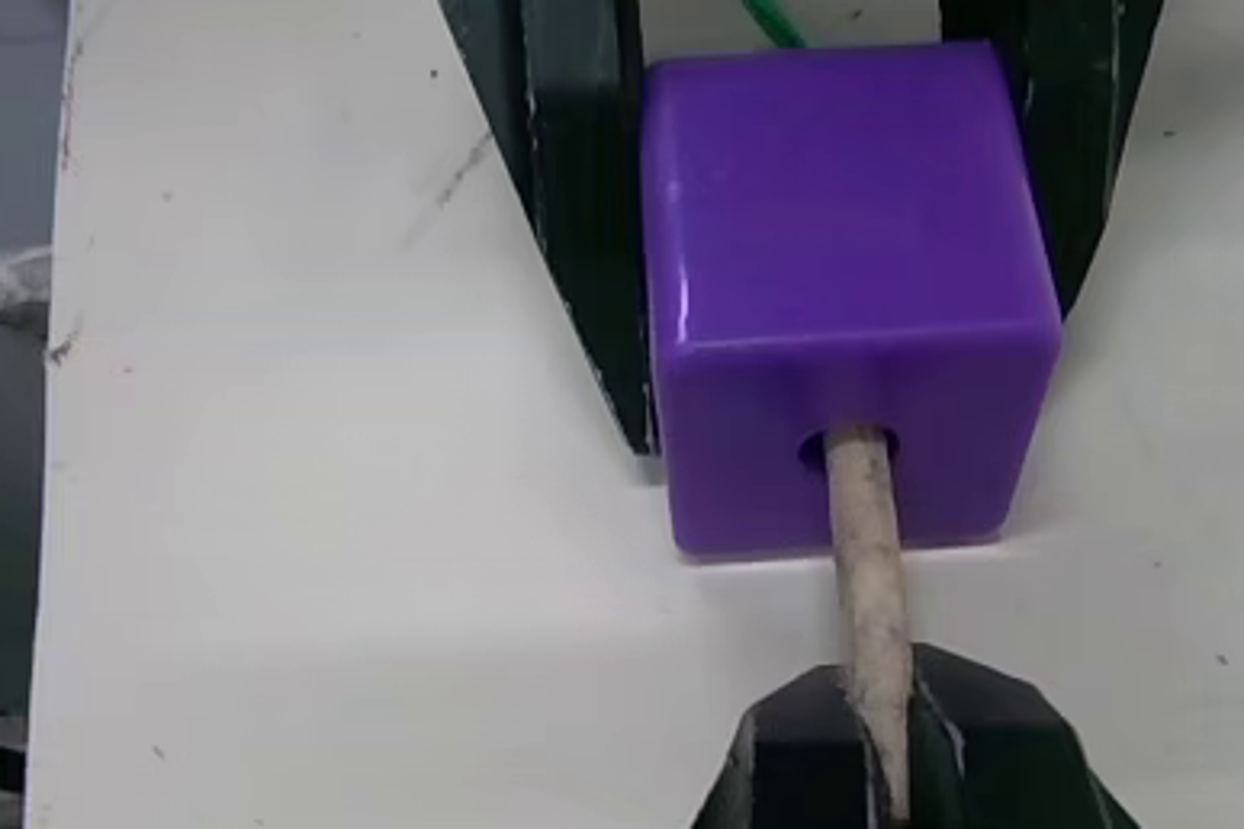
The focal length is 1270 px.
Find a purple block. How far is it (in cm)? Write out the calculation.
Pixel: (850, 274)
Edges: (650, 311), (1051, 285)
Apparent size = sqrt((1051 - 650)**2 + (311 - 285)**2) = 402 px
Physical size ~ 3.0 cm
Depth = focal length * physical size / apparent size = 1270 * 3.0 / 402 = 9.5 cm
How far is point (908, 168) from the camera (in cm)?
9.7
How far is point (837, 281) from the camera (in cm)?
9.2
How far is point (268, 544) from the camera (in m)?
0.110
